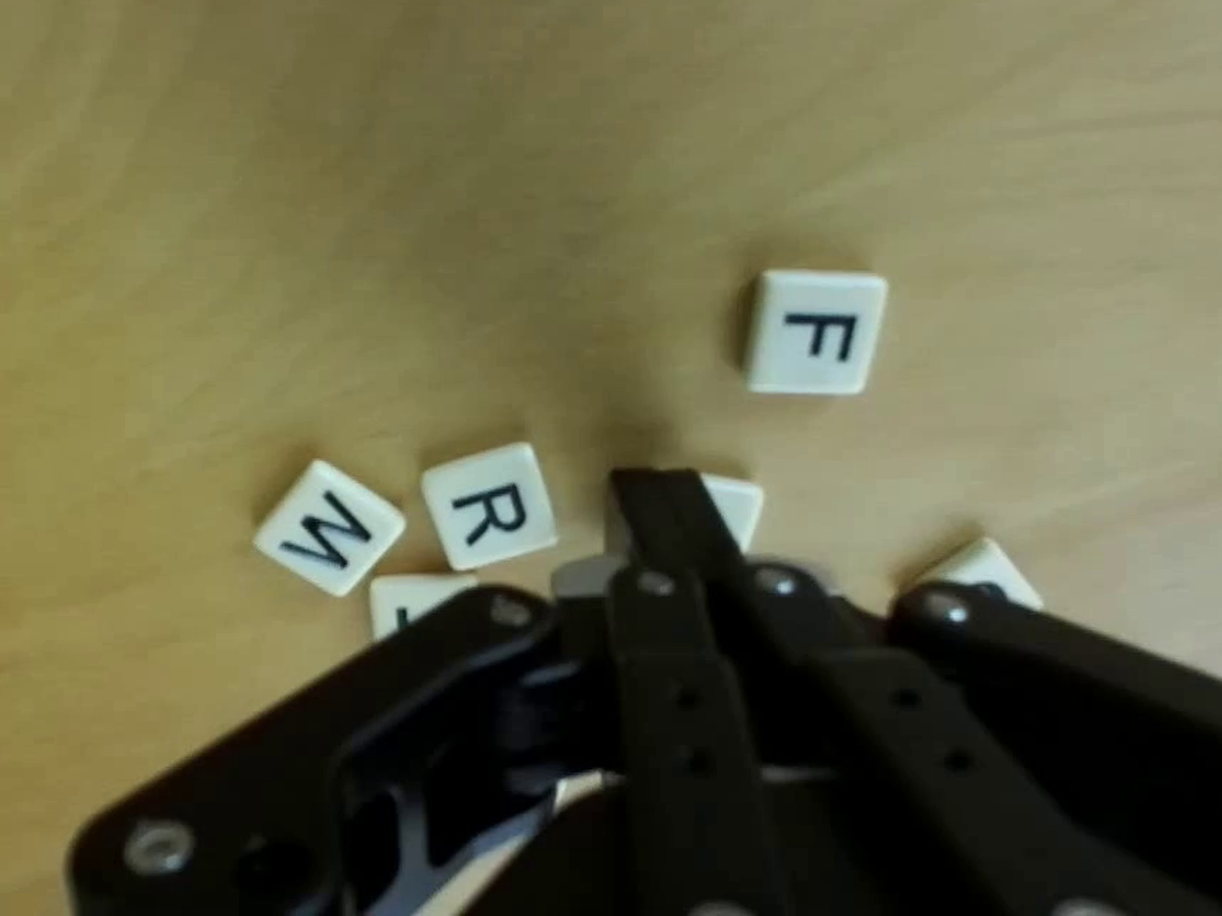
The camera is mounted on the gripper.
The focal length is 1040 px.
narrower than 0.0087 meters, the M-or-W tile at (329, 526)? no
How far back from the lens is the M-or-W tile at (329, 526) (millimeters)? 167 millimeters
